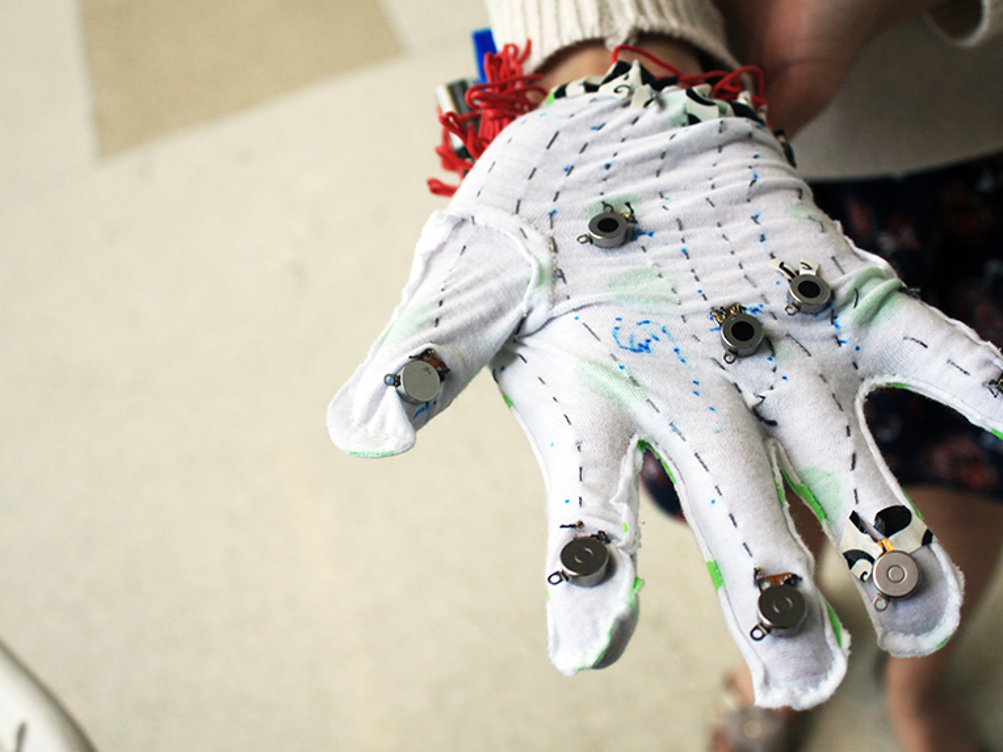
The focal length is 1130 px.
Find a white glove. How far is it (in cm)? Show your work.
Location: (691, 369)
Endpoints: (460, 190), (959, 589)
Apparent size = sqrt((959 - 460)**2 + (589 - 190)**2) = 639 px
Actual size ~ 18.5 cm
Distance = focal length * actual size / apparent size = 1130 * 18.5 / 639 = 32.7 cm
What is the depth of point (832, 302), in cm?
33.1
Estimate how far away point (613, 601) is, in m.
0.291
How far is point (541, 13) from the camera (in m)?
0.384
